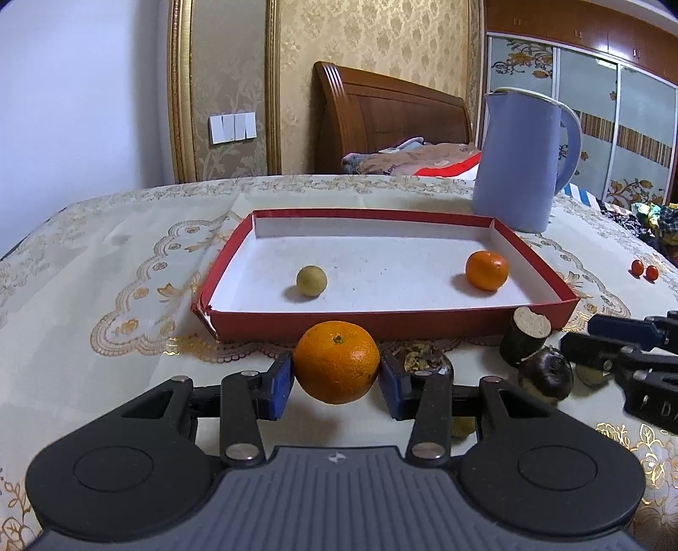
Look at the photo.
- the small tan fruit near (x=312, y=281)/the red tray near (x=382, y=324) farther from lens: small tan fruit
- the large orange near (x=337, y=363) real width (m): 0.039
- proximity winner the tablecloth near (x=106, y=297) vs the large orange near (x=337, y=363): large orange
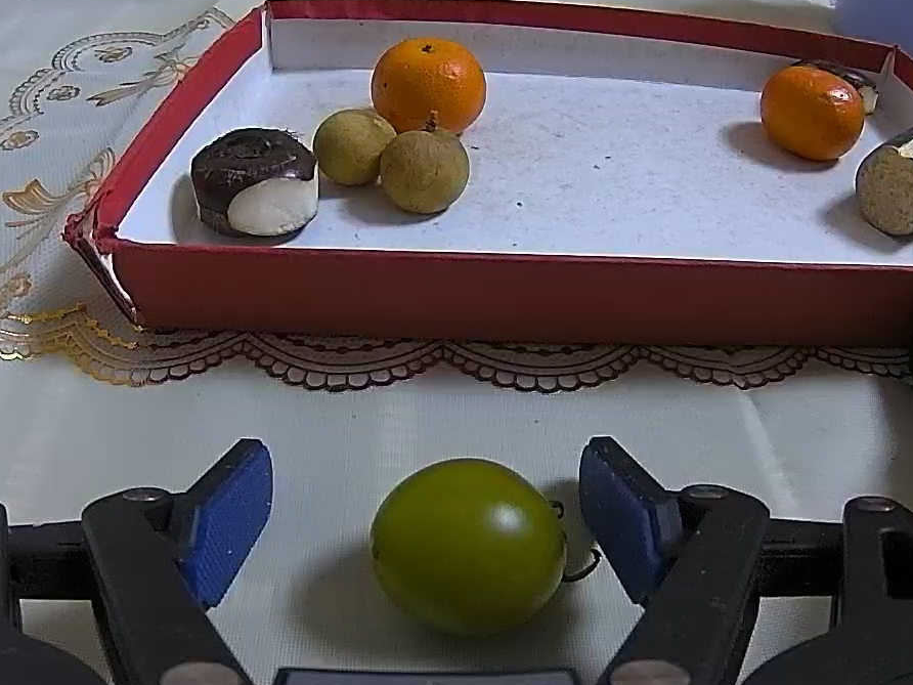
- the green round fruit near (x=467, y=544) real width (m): 0.034
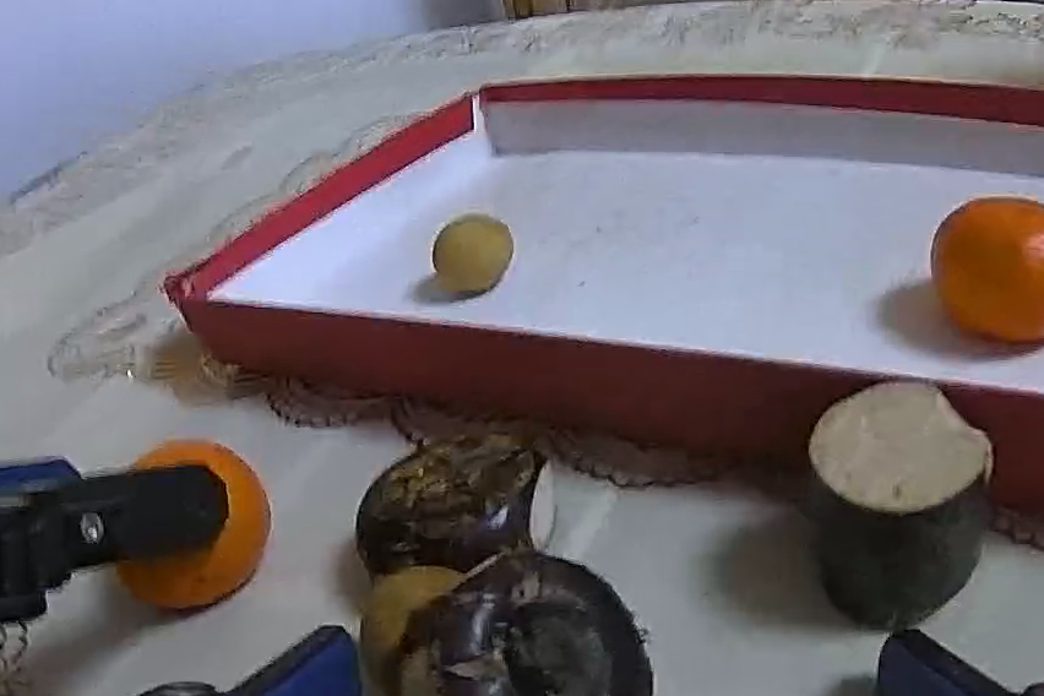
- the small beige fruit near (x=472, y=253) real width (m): 0.028
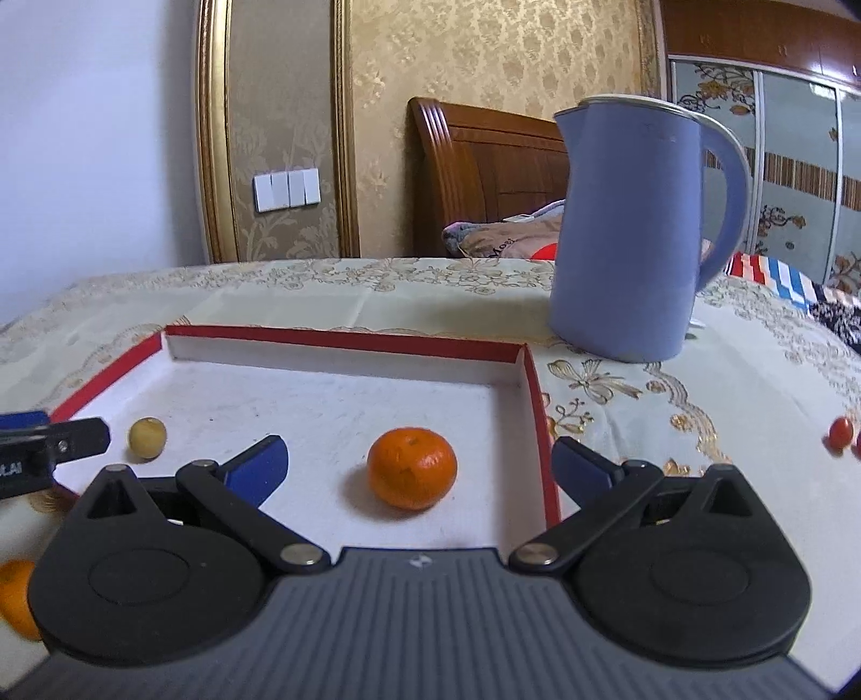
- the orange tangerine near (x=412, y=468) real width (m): 0.043
